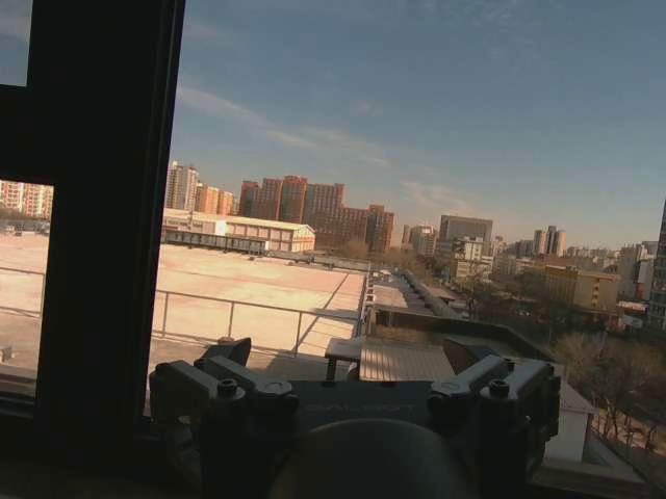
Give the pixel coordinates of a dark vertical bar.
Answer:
(104, 209)

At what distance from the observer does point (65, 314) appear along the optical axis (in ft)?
1.80

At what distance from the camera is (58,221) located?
1.758 feet
